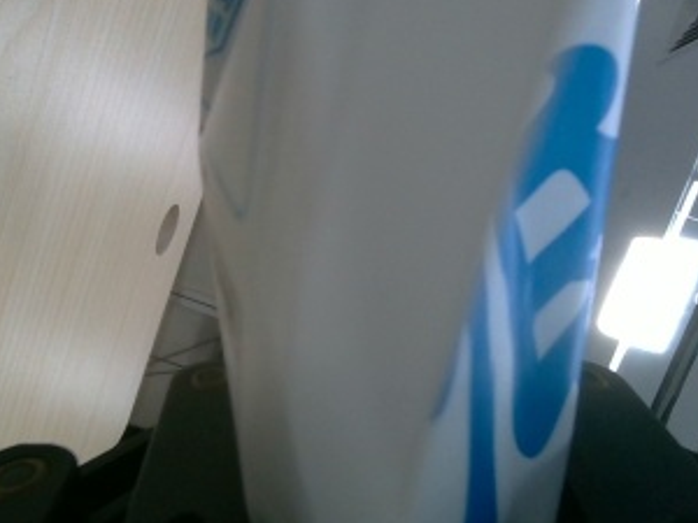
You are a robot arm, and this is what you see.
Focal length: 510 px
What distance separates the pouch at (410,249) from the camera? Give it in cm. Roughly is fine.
6 cm

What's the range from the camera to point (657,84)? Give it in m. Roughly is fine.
2.67 m

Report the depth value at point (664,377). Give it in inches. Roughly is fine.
100 in

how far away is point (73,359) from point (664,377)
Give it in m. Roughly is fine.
2.85 m

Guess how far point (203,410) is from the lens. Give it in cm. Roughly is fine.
8 cm

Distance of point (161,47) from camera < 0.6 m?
yes

